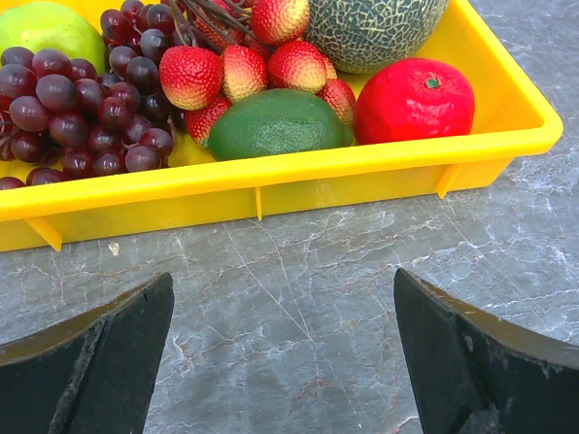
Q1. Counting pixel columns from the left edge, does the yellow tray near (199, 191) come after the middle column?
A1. no

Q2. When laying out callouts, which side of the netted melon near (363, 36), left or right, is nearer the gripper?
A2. left

